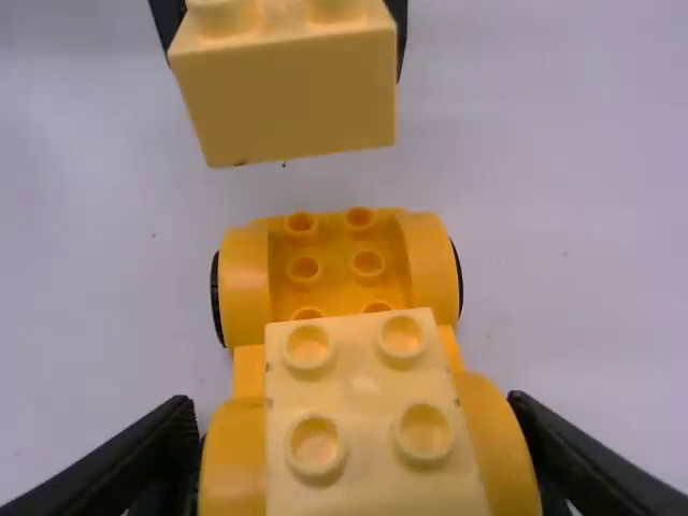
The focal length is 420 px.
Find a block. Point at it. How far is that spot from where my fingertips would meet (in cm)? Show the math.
Where the fingertips would meet: pixel (348, 417), depth ≈ 9.5 cm
Block: pixel (285, 80), depth ≈ 6.2 cm
Ahead = object depth - fingertip depth = 6.2 - 9.5 = -3.3 cm
Right of the fingertips ≈ -0.9 cm
Down from the fingertips ≈ -6.2 cm
Straight-line distance = √(ahead² + right² + down²) = √((-3.3)² + (-0.9)² + (-6.2)²) = 7.1 cm
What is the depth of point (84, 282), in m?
0.14
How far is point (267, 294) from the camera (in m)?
0.10
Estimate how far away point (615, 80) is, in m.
0.22
